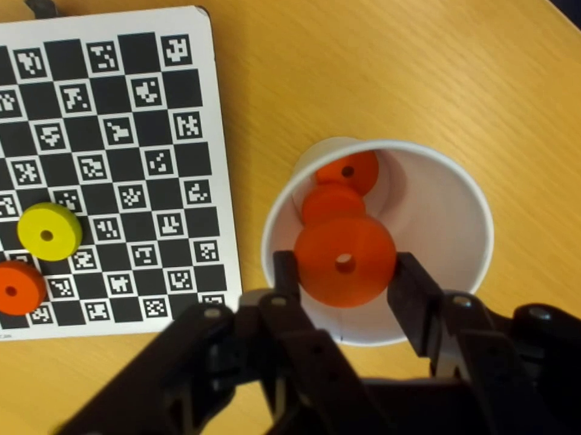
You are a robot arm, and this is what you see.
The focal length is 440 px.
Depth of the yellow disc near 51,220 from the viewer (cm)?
About 26 cm
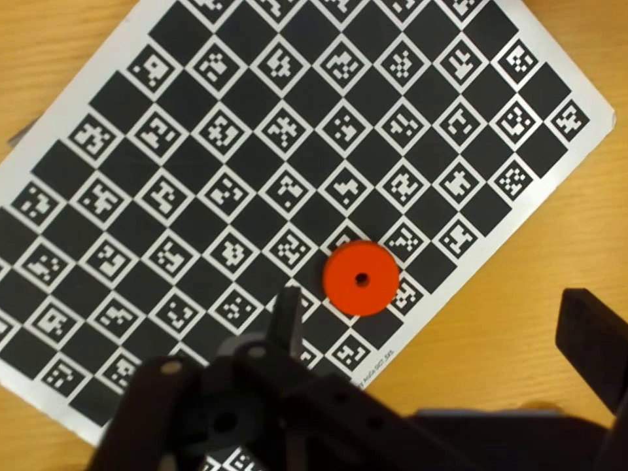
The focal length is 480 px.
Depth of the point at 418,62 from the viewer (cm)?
About 22 cm
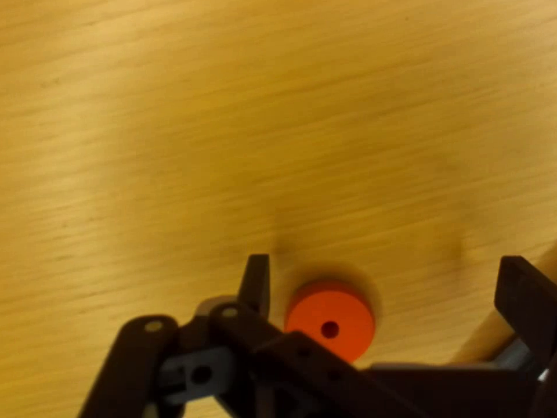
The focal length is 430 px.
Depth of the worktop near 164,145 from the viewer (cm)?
About 16 cm
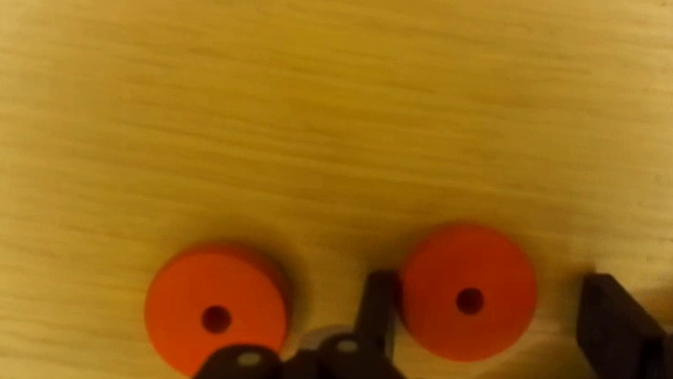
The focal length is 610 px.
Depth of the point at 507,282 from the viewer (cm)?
About 15 cm
